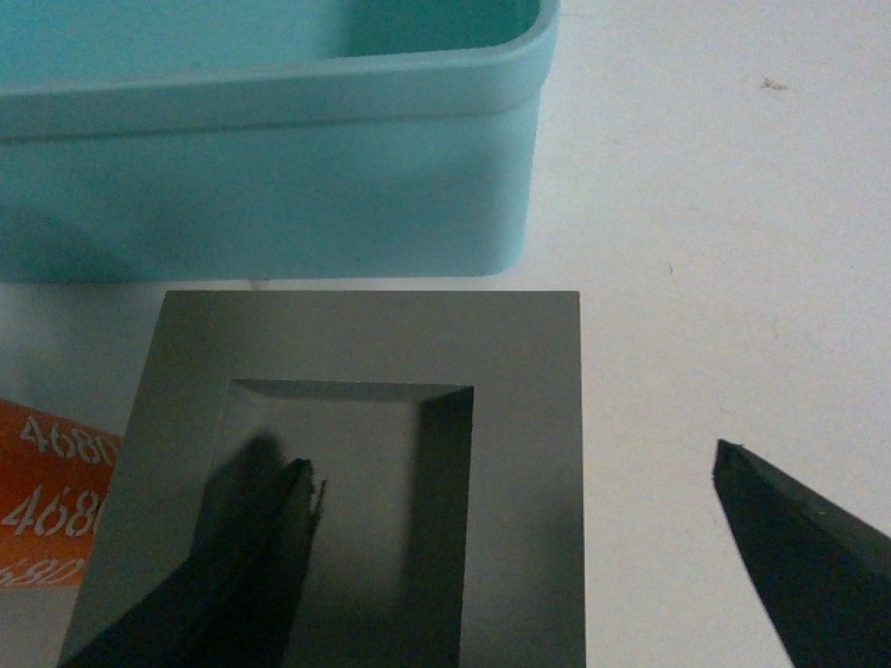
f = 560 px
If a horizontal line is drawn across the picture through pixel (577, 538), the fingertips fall above it.
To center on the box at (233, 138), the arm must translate left.
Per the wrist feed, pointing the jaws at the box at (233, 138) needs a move up.
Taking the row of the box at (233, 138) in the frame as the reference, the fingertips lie below it.
